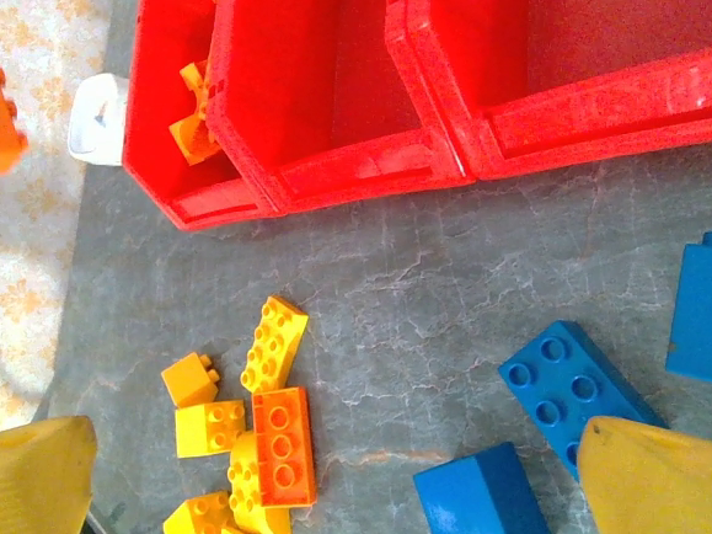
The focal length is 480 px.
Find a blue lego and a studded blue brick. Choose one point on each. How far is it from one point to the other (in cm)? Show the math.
Blue lego: at (483, 514), depth ≈ 17.3 cm
Studded blue brick: at (566, 383), depth ≈ 17.0 cm
Difference across the image ≈ 5.6 cm
Depth difference = 17.3 - 17.0 = 0.3 cm
Straight-line distance = √(difference across the image² + depth difference²) = √(5.6² + 0.3²) = 5.6 cm
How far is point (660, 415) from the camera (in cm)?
16.6
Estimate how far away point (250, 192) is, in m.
0.285
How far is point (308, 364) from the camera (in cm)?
29.2
